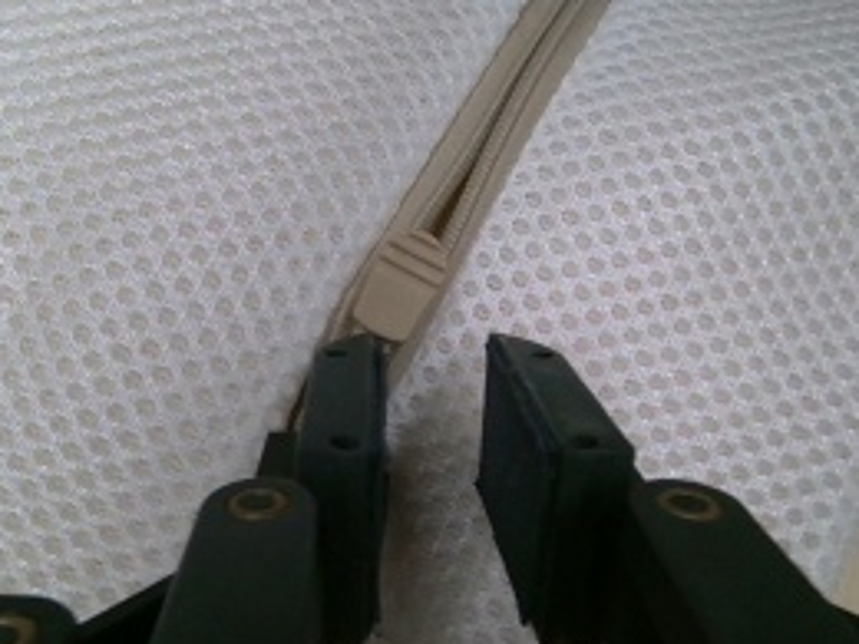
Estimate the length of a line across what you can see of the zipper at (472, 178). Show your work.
True span ~ 1.3 cm
Edges: (431, 156), (498, 192)
Span in pixels = sqrt((498 - 431)**2 + (192 - 156)**2) = 76 px
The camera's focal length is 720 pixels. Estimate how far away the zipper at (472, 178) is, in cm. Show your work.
Depth = focal length * true span / span in pixels = 720 * 1.3 / 76 = 12.3 cm
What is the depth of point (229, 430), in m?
0.106
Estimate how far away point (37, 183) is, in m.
0.116
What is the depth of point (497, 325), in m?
0.115
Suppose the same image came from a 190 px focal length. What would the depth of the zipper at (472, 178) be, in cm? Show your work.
Depth = focal length * true span / span in pixels = 190 * 1.3 / 76 = 3.2 cm
